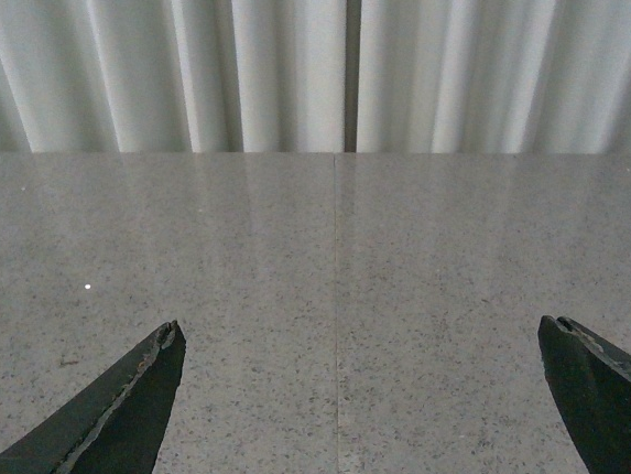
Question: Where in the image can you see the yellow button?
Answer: No yellow button in this image.

Question: Looking at this photo, is the curtain at pixel (291, 54) or point (11, 287) farther from where the picture was taken?
Answer: curtain at pixel (291, 54)

Question: What's the depth of point (613, 379) in this frame in centimeters? Number only.
Answer: 7.8

Question: which one is more distant point (574, 415) or point (536, 130)
Answer: point (536, 130)

